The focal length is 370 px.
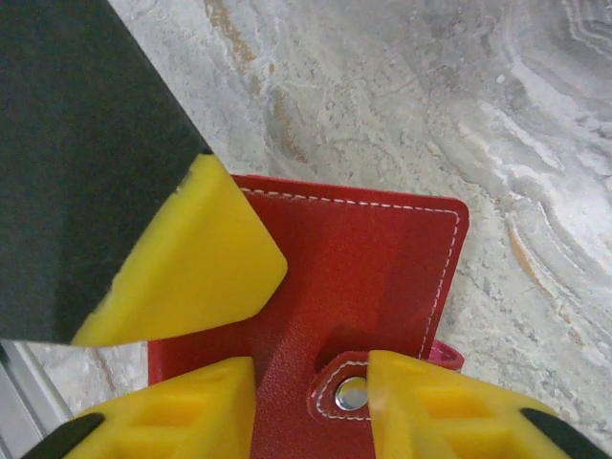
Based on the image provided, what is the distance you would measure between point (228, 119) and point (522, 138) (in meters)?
0.115

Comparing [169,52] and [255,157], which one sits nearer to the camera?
[255,157]

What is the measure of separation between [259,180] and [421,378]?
0.054 meters

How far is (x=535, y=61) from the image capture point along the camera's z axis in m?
0.120

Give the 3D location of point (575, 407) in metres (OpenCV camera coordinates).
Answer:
(0.077, 0.051, 0.107)

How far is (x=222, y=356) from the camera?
0.090 meters

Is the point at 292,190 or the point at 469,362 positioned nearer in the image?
the point at 292,190

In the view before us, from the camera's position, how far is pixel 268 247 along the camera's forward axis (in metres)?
0.076

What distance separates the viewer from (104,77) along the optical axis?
4.8 cm

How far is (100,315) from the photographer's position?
2.10 inches

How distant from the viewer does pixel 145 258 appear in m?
0.054

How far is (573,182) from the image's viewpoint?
0.369 ft

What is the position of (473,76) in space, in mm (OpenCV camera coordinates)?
(57, -53, 127)

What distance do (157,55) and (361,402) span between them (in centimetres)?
18.3

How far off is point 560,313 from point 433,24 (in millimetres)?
106

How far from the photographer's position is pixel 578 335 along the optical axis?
0.108m

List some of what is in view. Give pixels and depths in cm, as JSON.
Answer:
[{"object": "snap button", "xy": [352, 393], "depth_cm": 9.2}]

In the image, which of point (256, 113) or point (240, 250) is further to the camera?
point (256, 113)
